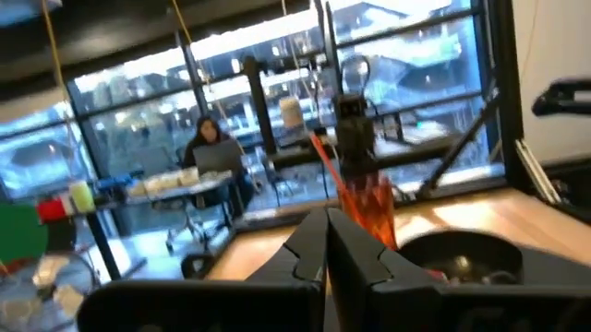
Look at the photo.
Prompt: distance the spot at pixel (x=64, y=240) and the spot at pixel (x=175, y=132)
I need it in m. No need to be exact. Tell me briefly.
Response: Just about 1.5 metres.

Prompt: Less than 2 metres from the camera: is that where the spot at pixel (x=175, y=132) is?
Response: no

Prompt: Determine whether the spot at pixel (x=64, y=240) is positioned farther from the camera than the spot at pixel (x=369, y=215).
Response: yes

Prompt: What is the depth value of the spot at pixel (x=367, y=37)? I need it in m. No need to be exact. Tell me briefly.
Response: Around 2.9 metres.

